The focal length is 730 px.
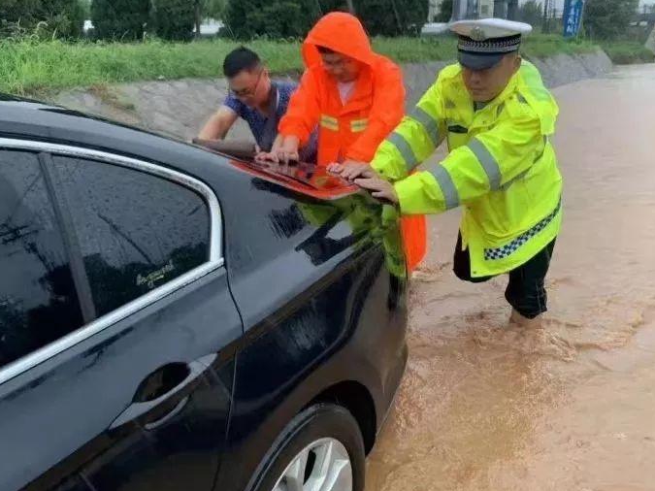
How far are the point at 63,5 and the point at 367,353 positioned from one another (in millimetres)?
11843

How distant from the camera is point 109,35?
49.1 ft

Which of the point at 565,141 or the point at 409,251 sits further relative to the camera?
the point at 565,141

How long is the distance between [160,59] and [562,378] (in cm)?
594

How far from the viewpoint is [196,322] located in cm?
160

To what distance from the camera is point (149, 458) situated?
1413 mm

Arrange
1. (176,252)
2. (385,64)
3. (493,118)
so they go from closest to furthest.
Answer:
(176,252) → (493,118) → (385,64)

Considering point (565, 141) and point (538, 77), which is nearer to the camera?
point (538, 77)

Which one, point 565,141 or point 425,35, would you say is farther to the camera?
point 425,35

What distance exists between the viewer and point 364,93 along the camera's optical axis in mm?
3748

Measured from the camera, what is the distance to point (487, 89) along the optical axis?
9.89 ft

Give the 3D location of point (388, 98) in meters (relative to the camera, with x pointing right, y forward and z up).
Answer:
(0.30, 3.68, 0.73)

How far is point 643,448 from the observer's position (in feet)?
9.69

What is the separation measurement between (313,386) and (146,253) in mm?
579

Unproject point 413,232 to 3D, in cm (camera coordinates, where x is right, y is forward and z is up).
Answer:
(47, 398, 7)

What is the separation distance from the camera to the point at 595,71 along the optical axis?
28744 mm

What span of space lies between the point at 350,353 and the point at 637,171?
734 centimetres

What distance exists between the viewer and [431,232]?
606 centimetres

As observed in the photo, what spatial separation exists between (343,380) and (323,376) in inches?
5.1

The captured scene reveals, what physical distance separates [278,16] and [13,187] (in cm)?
1535

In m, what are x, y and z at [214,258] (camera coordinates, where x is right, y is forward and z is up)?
(-0.27, 1.73, -0.03)

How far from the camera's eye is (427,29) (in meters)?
21.0

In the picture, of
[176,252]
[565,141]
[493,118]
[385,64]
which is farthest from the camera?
[565,141]
